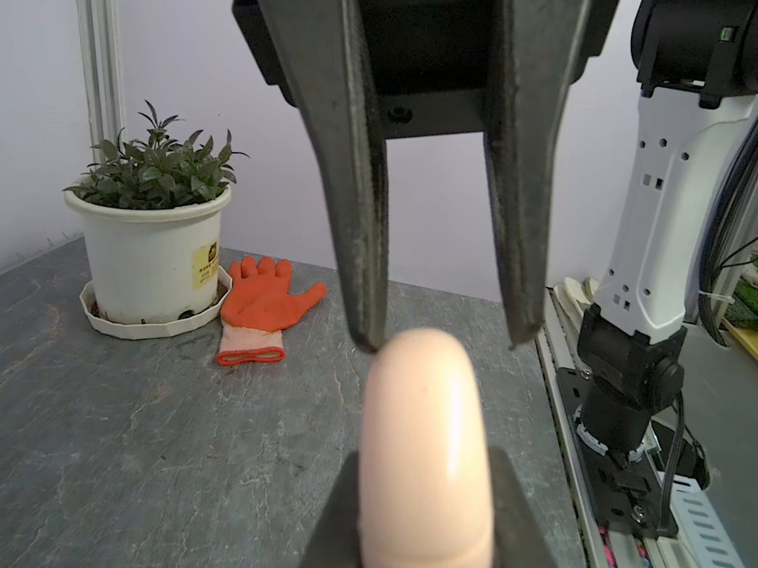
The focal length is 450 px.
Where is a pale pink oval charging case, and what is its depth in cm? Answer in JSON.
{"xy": [427, 520], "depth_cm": 6.1}
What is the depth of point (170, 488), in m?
0.353
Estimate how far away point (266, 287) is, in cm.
59.9
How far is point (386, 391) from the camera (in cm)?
7.3
